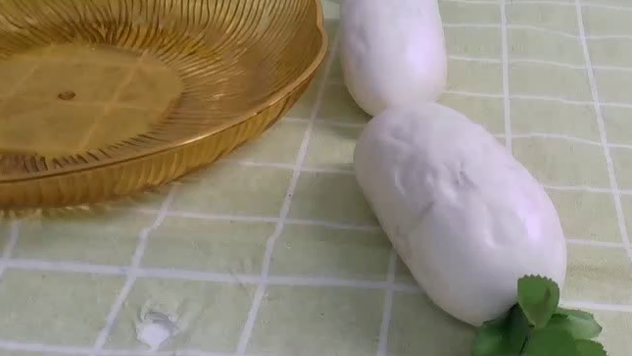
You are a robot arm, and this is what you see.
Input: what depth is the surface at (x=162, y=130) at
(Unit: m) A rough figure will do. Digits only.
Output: 0.43
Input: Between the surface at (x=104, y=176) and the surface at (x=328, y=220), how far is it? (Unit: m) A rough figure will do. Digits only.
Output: 0.09
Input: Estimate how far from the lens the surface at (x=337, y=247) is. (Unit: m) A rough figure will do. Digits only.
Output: 0.36
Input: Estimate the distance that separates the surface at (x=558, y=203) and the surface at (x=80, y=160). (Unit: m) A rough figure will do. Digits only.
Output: 0.21
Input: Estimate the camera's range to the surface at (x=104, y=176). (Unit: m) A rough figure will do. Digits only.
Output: 0.36
